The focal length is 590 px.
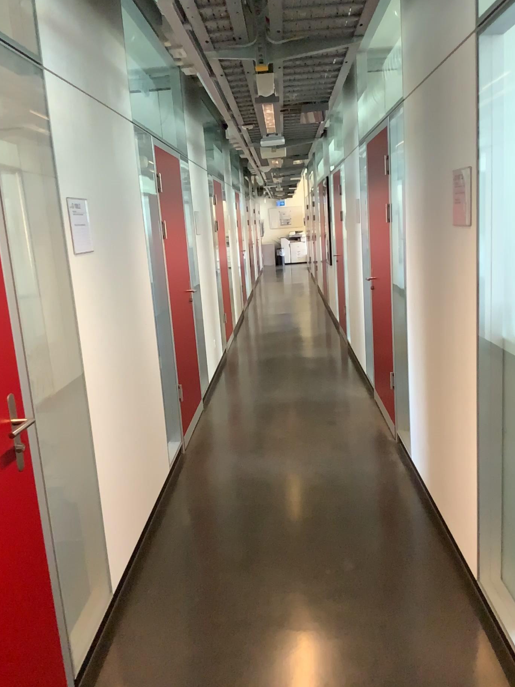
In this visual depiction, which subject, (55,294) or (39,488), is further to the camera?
(55,294)

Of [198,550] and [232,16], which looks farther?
[198,550]

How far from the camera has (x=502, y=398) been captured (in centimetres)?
215

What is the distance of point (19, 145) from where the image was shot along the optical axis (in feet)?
6.13

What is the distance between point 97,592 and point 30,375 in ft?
3.51

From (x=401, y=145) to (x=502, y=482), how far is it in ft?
6.23

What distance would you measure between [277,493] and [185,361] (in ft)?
5.12

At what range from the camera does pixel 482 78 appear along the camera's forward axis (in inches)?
80.7

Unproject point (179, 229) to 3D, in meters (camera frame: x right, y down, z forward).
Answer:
(-0.60, -0.87, 4.51)

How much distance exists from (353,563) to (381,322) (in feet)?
6.33

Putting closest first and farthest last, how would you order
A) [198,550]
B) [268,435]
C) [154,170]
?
[198,550] < [154,170] < [268,435]

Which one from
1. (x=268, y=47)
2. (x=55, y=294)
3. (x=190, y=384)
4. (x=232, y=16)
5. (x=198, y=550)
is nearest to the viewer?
(x=55, y=294)

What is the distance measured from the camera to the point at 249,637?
2301 mm

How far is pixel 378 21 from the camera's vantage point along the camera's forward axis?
3.20 meters

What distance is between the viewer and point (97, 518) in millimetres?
2411

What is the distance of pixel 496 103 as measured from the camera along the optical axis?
202cm

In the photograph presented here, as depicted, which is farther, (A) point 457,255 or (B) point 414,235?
(B) point 414,235

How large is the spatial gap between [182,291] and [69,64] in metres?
2.31

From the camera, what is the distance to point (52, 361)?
204cm

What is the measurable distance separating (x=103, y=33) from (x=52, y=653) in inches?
101

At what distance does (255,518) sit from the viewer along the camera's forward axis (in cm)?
321

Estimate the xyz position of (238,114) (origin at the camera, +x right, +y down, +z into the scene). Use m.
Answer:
(-0.13, -1.55, 4.01)

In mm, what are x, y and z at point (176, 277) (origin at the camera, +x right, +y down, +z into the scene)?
(-602, -489, 4401)
